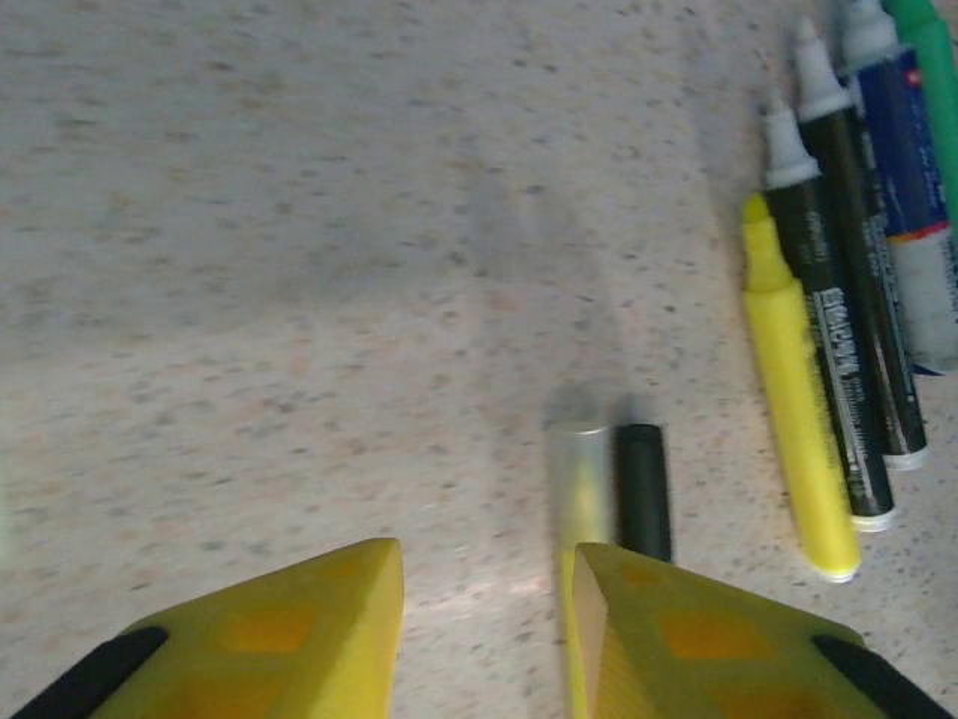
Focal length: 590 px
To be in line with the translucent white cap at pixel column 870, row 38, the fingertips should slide 4.1in right.
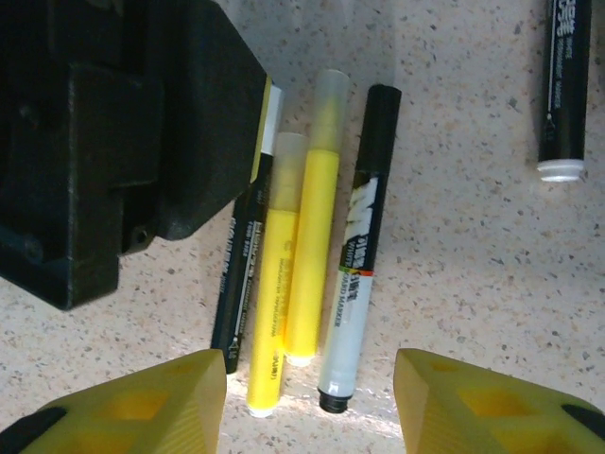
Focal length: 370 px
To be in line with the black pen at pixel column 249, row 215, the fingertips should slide 1.1in left.
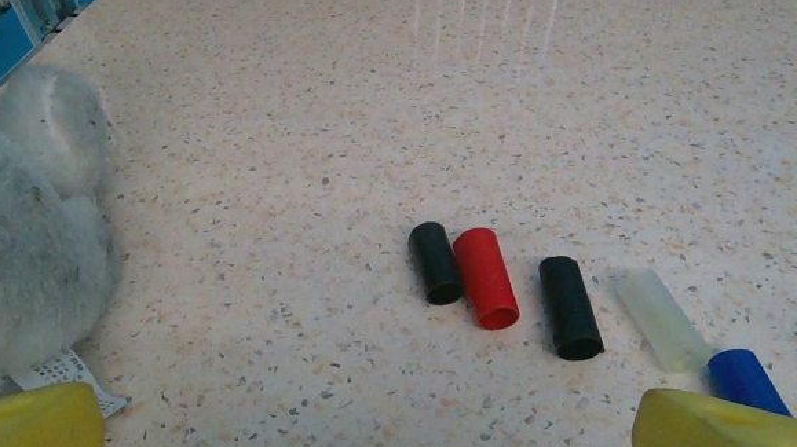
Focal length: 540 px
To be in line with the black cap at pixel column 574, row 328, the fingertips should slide 2.8in right.
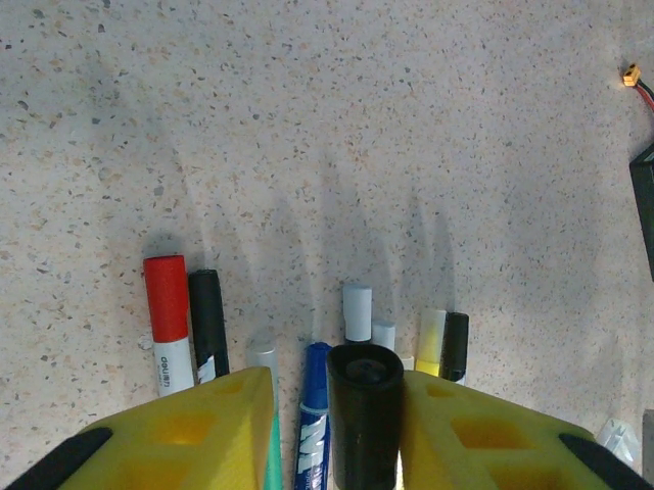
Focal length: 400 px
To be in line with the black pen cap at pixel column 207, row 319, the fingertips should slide 2.3in left.
